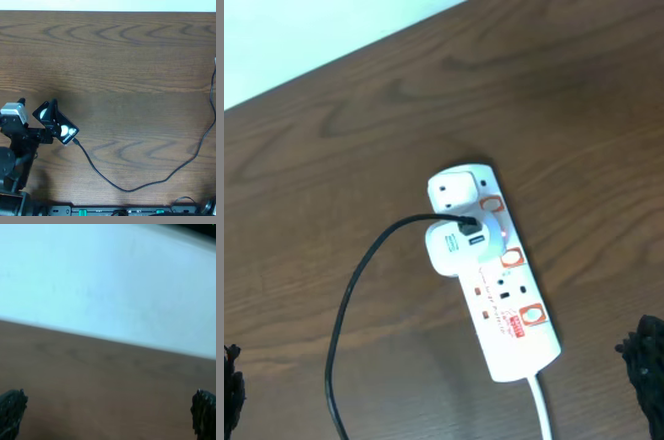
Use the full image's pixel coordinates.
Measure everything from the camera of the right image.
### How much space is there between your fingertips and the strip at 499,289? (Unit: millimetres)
282

